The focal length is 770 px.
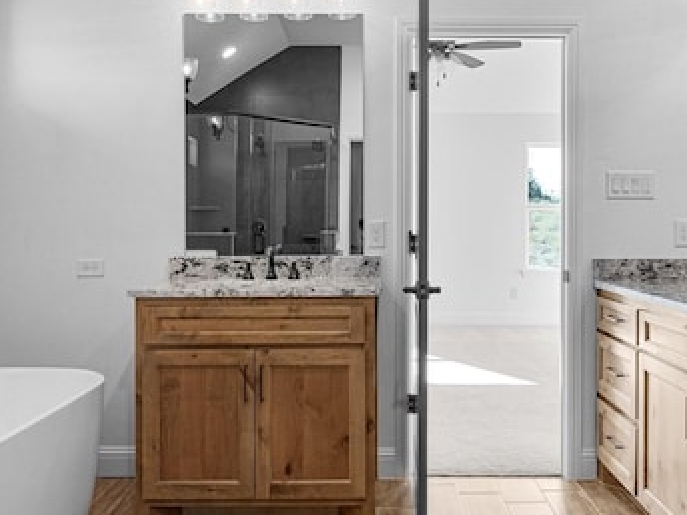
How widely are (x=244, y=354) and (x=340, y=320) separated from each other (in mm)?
379

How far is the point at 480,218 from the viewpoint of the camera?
8572 mm

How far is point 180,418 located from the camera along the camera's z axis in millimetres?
2921

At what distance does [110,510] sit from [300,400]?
948mm

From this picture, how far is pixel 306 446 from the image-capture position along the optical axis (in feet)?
9.52

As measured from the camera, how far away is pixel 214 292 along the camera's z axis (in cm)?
292

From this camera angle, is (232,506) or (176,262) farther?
(176,262)

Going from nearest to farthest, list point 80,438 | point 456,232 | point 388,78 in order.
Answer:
point 80,438
point 388,78
point 456,232

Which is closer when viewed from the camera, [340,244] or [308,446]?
[308,446]

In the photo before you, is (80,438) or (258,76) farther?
(258,76)

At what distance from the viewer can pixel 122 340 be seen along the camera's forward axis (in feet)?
11.6

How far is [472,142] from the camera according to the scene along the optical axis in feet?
28.0

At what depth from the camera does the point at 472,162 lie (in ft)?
28.0

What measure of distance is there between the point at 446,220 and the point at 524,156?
1.14 metres

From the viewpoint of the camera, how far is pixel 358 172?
3.44m

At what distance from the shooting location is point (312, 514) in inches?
119

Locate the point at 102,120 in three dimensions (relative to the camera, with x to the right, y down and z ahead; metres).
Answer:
(-1.08, -0.62, 3.47)

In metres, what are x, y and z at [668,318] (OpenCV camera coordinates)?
(1.12, 0.21, 2.60)

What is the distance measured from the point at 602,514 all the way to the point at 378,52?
215cm

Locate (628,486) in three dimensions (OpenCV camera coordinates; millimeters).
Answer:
(1124, 900, 3017)

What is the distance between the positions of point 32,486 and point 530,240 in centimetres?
698

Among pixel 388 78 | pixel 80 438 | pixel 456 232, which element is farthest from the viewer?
pixel 456 232

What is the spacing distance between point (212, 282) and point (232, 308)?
53 cm
